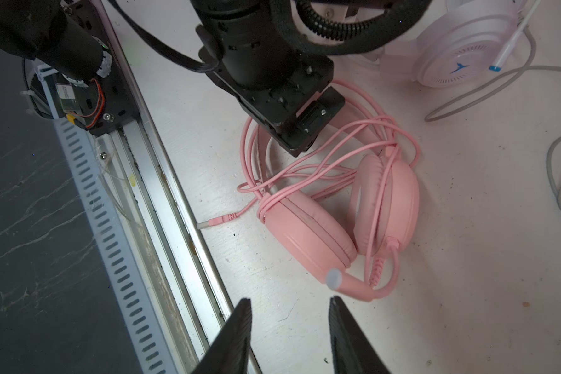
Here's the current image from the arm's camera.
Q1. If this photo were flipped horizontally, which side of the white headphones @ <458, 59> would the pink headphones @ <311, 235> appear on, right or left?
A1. Right.

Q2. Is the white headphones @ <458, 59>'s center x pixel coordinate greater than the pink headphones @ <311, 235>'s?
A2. Yes.

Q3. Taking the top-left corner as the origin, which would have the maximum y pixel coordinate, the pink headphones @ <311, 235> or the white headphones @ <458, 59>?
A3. The pink headphones.

